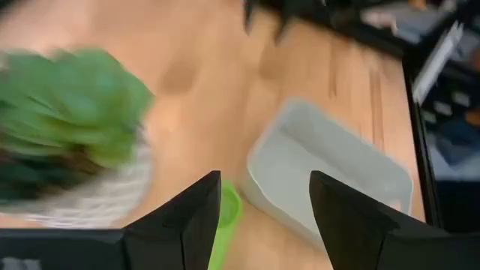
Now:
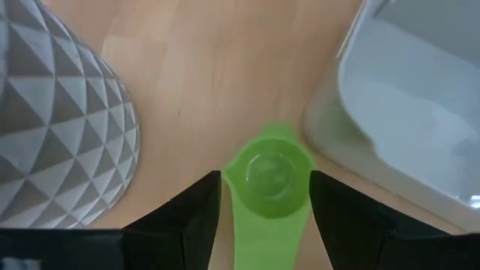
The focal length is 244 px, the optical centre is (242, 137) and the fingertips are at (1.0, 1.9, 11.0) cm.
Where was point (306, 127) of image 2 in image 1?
[239, 182]
